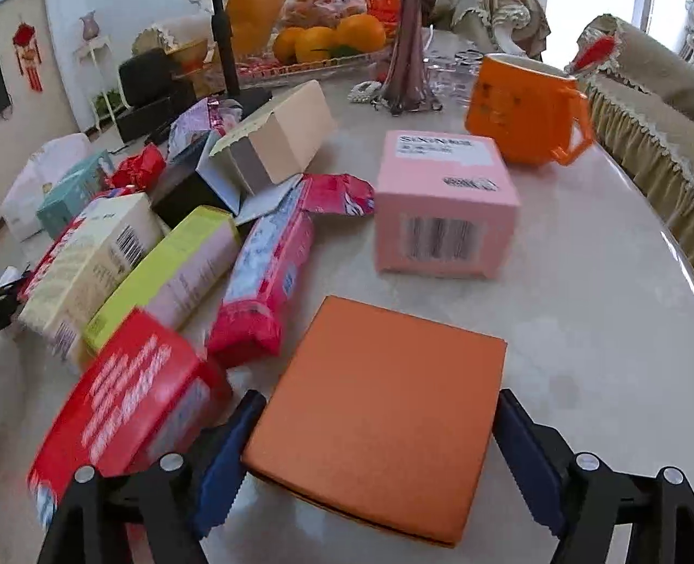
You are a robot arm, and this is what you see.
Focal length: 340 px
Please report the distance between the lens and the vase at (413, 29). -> 25 centimetres
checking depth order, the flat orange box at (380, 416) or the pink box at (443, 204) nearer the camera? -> The flat orange box
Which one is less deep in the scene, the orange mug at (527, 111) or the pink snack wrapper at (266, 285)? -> The pink snack wrapper
